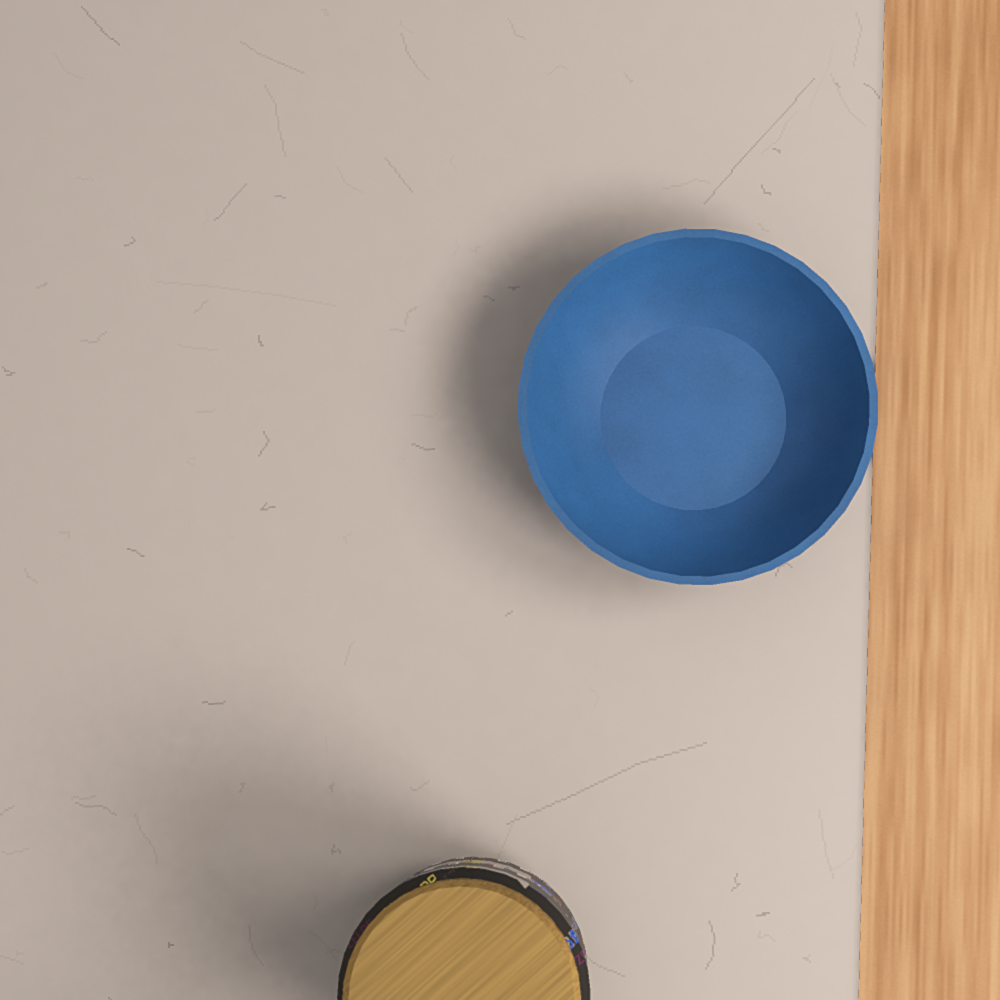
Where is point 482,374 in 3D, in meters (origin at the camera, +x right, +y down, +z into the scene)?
(-0.006, -0.045, 0.910)

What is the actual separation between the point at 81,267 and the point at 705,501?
241 mm

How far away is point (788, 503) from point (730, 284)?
8.0 cm

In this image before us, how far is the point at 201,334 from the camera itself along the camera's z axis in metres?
0.914

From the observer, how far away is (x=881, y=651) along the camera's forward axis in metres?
0.895

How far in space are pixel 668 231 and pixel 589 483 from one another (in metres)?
0.093

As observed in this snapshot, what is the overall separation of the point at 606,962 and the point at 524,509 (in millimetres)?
162

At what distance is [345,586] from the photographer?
2.963 feet

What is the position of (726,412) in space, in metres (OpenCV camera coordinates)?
(0.081, -0.031, 0.902)

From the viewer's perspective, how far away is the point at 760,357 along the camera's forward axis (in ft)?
2.966

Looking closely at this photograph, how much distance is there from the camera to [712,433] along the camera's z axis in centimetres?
90.2

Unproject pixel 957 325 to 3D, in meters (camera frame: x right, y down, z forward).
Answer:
(0.164, -0.063, 0.907)

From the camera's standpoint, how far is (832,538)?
901mm

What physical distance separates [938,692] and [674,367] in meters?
0.148

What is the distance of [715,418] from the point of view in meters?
0.902

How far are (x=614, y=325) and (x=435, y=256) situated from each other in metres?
0.071

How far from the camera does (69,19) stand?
3.043 feet

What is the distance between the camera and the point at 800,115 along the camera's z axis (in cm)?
91.7
